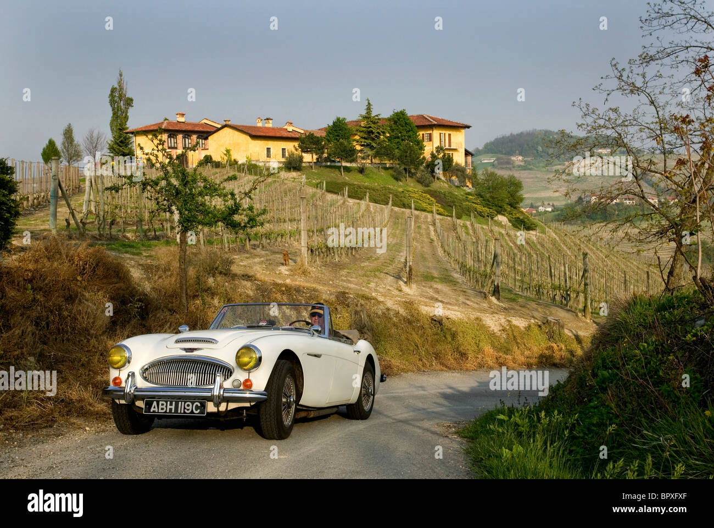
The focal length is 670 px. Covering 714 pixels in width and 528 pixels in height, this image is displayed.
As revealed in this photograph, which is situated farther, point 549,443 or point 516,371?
point 516,371

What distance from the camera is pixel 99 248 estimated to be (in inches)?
531

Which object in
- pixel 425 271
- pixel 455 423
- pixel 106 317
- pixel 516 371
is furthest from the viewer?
pixel 425 271

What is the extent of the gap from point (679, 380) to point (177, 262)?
1344cm

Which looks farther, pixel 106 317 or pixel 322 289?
pixel 322 289

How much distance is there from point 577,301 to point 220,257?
19287 millimetres

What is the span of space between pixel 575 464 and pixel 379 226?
3829cm

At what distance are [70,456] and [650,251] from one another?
15957mm

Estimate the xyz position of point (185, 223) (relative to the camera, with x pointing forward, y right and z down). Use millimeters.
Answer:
(14531, -3715, -886)

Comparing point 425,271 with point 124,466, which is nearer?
point 124,466

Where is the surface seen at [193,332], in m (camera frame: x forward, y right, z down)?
(8.09, -1.97, 0.82)

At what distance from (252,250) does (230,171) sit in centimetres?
2627

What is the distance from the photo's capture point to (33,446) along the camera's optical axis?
7.32 meters

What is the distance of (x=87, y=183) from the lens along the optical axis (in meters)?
25.2

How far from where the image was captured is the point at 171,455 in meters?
6.62

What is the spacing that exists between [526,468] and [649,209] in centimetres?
1401

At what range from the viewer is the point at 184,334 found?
768cm

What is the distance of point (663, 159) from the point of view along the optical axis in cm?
1392

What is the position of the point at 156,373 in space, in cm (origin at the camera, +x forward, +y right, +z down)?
(715, -214, 117)

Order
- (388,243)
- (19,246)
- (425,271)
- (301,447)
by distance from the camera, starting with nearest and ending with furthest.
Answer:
(301,447) < (19,246) < (425,271) < (388,243)

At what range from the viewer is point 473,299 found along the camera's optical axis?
2995 centimetres

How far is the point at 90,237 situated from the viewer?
70.3 feet
